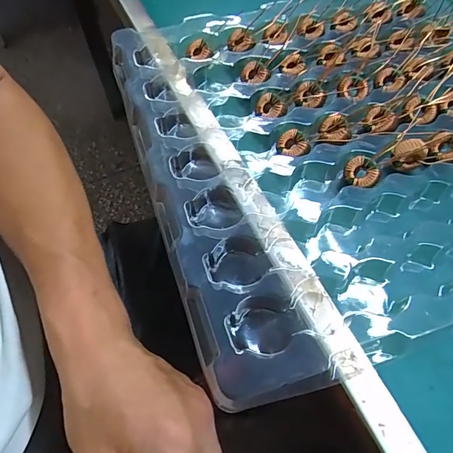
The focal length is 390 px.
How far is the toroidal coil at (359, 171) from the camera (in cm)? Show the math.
Edges: (342, 171), (381, 171)
True size: about 2.5 cm
Apparent size = 381 - 342 = 39 px
Depth = focal length * true size / apparent size = 390 * 2.5 / 39 = 25.0 cm
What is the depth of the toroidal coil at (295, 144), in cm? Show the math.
Edges: (275, 145), (310, 145)
True size: about 2.3 cm
Apparent size = 310 - 275 = 35 px
Depth = focal length * true size / apparent size = 390 * 2.3 / 35 = 25.6 cm
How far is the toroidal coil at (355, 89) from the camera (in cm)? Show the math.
Edges: (336, 88), (368, 88)
True size: about 2.4 cm
Apparent size = 368 - 336 = 32 px
Depth = focal length * true size / apparent size = 390 * 2.4 / 32 = 29.2 cm
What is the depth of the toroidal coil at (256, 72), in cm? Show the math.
Edges: (240, 72), (269, 72)
True size: about 2.3 cm
Apparent size = 269 - 240 = 29 px
Depth = focal length * true size / apparent size = 390 * 2.3 / 29 = 30.9 cm
